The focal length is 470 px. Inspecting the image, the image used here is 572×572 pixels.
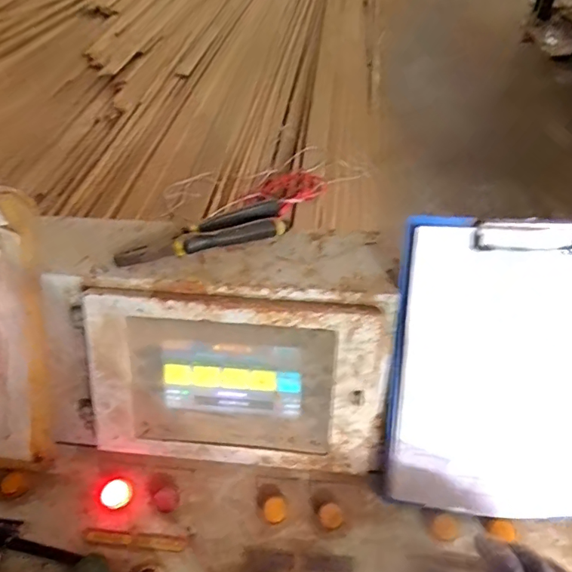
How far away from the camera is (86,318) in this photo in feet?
1.622

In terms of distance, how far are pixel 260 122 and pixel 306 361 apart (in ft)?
8.066

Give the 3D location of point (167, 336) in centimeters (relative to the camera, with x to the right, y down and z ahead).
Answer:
(-12.8, 5.5, 49.9)

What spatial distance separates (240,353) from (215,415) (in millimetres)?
81

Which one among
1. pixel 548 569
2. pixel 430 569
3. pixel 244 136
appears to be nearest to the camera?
pixel 548 569

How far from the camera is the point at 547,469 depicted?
472mm

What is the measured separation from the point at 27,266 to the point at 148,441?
233 millimetres

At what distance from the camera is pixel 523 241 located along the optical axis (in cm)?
43.3

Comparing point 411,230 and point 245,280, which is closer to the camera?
point 411,230

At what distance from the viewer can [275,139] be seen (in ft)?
8.462

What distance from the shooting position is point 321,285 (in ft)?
1.577

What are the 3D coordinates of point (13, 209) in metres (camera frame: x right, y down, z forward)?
(-0.292, -0.082, 0.499)

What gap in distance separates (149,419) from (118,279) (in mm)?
162

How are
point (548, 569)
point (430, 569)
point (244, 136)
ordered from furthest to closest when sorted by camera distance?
point (244, 136)
point (430, 569)
point (548, 569)

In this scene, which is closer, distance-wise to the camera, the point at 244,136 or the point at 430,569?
the point at 430,569

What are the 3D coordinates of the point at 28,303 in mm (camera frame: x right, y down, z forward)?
(-287, 20, 518)

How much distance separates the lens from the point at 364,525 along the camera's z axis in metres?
0.504

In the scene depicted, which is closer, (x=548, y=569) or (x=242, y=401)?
(x=548, y=569)

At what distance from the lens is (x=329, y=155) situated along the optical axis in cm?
229.6

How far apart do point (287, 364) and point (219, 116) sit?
2.555 m

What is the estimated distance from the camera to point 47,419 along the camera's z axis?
0.553 m

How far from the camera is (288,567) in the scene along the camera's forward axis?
489 millimetres

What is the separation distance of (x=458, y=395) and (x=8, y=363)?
49.2 cm
